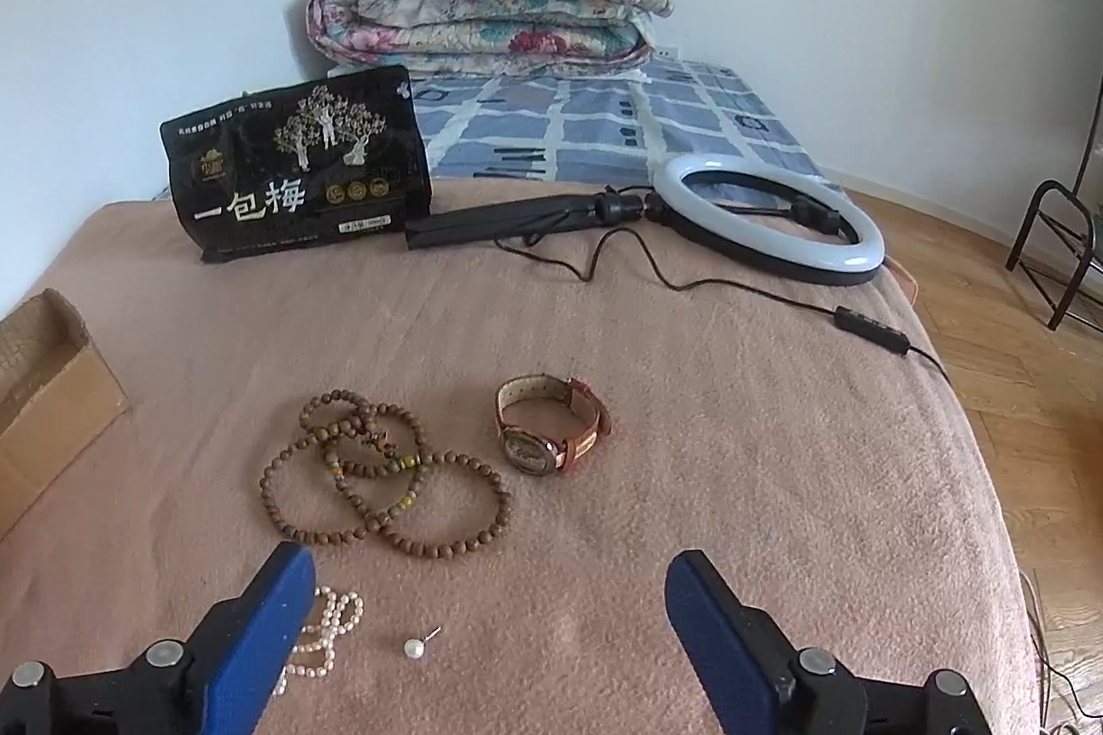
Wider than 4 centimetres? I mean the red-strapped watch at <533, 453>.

yep

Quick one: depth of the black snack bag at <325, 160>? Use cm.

roughly 40.0 centimetres

